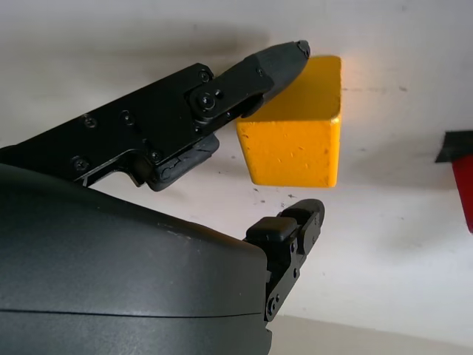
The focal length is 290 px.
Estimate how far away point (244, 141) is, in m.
0.138
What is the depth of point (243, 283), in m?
0.086
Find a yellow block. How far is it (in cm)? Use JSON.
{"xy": [290, 140], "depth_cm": 13.3}
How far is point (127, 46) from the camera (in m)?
0.169
